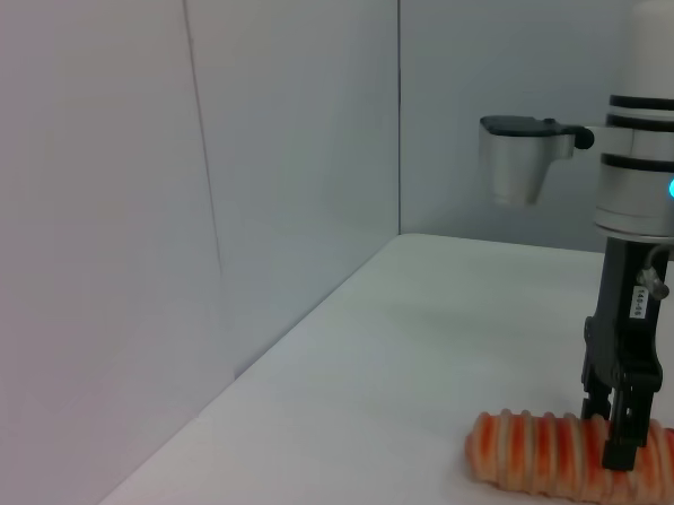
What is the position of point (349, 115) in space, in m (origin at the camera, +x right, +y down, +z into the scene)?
(0.014, -0.157, 0.790)

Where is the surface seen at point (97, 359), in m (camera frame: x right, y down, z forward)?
(-0.167, 0.075, 0.483)

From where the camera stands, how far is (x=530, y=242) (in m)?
0.93

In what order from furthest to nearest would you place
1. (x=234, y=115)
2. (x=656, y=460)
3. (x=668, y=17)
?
(x=234, y=115) → (x=656, y=460) → (x=668, y=17)

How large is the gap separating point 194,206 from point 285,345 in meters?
0.20

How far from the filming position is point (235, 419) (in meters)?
0.58

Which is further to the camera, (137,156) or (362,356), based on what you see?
(362,356)

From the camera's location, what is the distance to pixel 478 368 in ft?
2.10

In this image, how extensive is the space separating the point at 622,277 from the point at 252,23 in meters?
0.37

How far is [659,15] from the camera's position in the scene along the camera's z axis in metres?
0.36

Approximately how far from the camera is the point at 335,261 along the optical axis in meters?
0.81

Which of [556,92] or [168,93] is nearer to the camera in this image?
[168,93]

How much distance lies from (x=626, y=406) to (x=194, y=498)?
0.987 feet

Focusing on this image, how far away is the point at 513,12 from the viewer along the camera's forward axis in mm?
831

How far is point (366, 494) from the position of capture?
0.49m

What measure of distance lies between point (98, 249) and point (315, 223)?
1.018 ft

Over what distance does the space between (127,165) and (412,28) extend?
51.3cm

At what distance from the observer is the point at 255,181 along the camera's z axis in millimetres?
633

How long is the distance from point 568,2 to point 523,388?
18.42 inches

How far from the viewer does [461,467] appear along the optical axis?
51.5cm

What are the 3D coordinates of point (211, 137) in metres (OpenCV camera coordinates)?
(-0.103, -0.095, 0.567)

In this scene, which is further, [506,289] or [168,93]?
[506,289]

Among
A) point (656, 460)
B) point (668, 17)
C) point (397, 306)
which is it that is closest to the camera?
point (668, 17)
